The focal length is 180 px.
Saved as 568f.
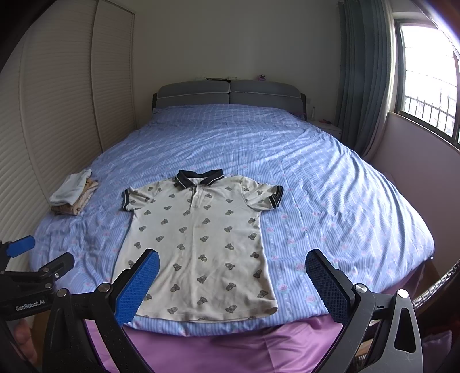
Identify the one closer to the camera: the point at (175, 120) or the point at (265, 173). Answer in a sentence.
Comparing the point at (175, 120) with the point at (265, 173), the nearer to the camera is the point at (265, 173).

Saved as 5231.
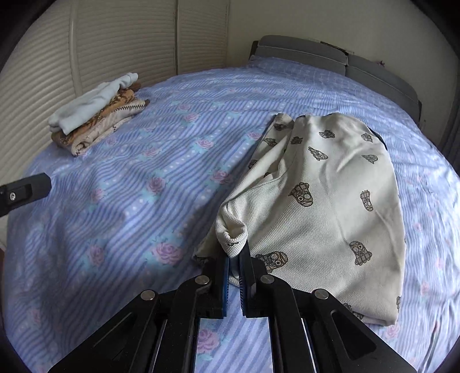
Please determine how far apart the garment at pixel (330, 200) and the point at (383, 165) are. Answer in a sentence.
The distance separating the garment at pixel (330, 200) and the point at (383, 165) is roughly 10.4 cm.

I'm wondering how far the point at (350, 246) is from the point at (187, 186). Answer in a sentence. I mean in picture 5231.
Measured in 3D, the distance from the point at (187, 186) to the point at (350, 246) is 14.9 cm.

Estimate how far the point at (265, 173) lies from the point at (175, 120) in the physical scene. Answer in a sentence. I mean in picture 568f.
Measured point to point, the point at (175, 120) and the point at (265, 173) are 119.0 cm apart.

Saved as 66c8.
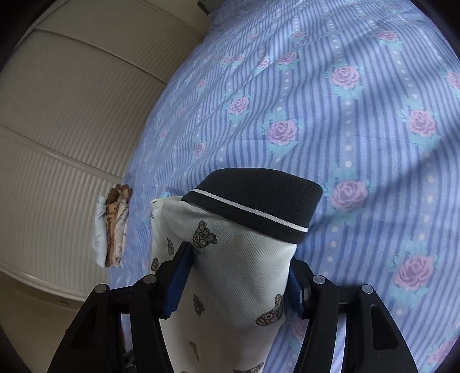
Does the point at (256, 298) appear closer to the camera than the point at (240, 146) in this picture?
yes

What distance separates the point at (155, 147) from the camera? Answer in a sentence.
From the viewpoint of this photo, the point at (155, 147) is 32.8 cm away.

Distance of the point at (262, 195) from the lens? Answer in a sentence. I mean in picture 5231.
Looking through the camera, the point at (262, 195) is about 13.6 cm away.

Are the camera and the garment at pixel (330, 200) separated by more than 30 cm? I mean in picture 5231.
no

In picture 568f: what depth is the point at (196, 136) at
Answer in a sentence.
The z-distance from the camera to the point at (196, 136) is 101.6 cm.

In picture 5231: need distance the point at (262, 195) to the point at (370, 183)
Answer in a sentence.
The 3D distance between the point at (262, 195) and the point at (370, 183) comes to 11.6 cm.

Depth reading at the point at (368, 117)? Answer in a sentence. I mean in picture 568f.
The point at (368, 117) sits 133.4 cm from the camera.

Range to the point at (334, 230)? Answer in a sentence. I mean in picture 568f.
The point at (334, 230) lies at roughly 45.1 cm from the camera.

